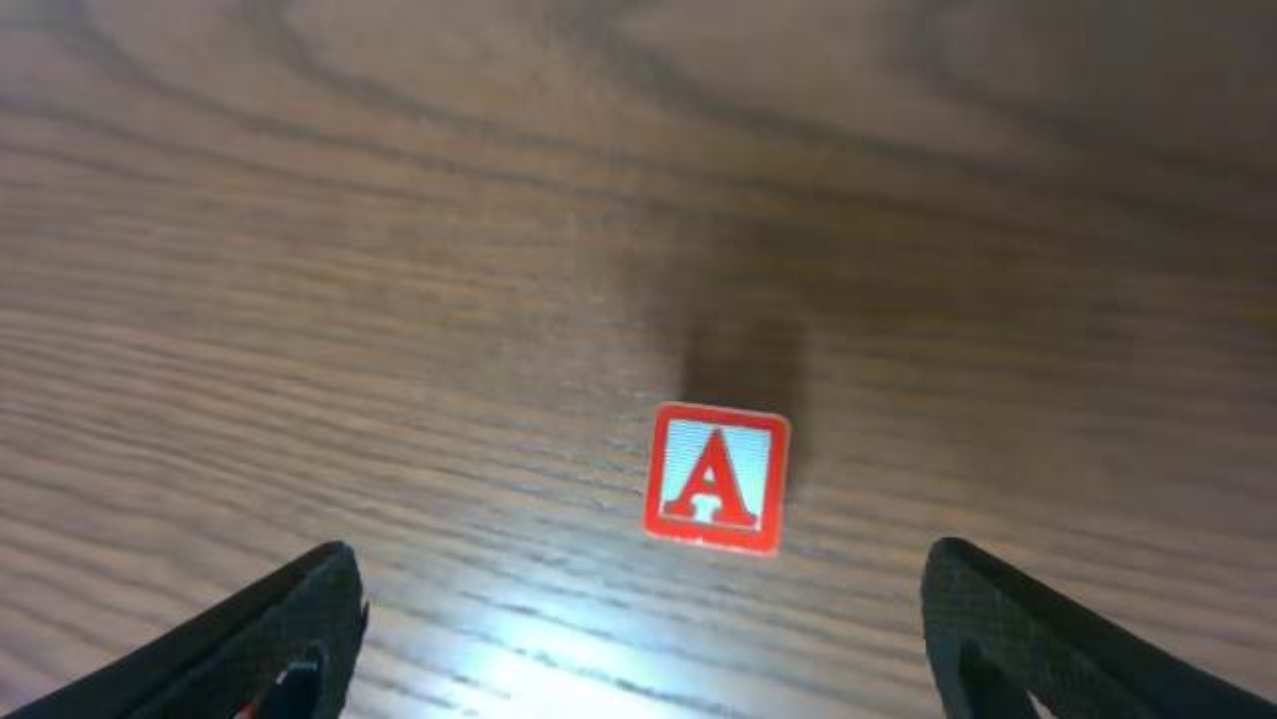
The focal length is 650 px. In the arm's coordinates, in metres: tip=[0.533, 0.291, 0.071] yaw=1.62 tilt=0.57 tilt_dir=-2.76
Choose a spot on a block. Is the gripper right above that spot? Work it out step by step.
Block: pixel (717, 476)
Going straight down, the gripper lands at: (674, 543)
Error right in the picture ≈ 0.009 m
Error up in the picture ≈ 0.014 m
Picture right, in the arm's axes = (cos(yaw), sin(yaw)) = (cos(1.62), sin(1.62)) = (-0.049, 0.999)
Picture up, in the arm's axes = (-sin(yaw), cos(yaw)) = (-0.999, -0.049)
Move = error right × picture right + error up × picture up = 0.009 × (-0.049, 0.999) + 0.014 × (-0.999, -0.049) = (-0.014, 0.008) m
Target = tip + move = (0.533, 0.291) + (-0.014, 0.008) = (0.519, 0.299) m
Length of the move = √((-0.014)² + 0.008²) = 0.016 m
Lined up (within 0.02 m)? 0.016 < 0.02, so yes
